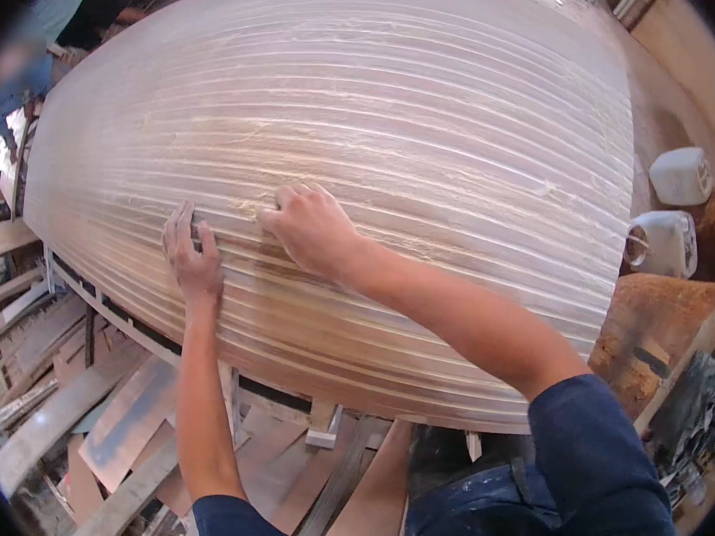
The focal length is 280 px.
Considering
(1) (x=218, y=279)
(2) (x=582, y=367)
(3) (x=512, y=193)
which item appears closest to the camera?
(2) (x=582, y=367)

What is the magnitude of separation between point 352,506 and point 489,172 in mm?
1021

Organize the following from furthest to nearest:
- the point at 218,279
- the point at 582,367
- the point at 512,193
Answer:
the point at 218,279
the point at 512,193
the point at 582,367

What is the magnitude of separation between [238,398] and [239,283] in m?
0.262

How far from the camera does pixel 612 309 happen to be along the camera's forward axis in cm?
62.0

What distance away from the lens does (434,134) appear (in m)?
0.297

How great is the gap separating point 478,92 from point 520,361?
1.046 ft

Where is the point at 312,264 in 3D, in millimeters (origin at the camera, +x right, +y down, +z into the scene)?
(-45, -3, 274)

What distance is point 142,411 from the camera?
1014 mm

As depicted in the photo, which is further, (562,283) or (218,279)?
(218,279)

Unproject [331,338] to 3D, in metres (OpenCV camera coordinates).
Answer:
(-0.035, 0.093, 0.356)

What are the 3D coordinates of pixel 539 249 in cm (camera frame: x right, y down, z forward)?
(23.1, -2.4, 29.4)

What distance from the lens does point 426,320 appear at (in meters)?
0.244

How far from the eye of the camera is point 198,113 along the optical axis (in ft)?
1.107

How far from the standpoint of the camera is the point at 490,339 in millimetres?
220

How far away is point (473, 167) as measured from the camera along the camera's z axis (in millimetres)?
296

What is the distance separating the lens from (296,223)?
26.2 cm

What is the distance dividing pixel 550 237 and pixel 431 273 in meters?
0.191

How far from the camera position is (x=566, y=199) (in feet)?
0.915

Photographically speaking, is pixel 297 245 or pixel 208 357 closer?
pixel 297 245

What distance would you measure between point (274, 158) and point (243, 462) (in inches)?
52.32

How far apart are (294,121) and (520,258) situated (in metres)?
0.340
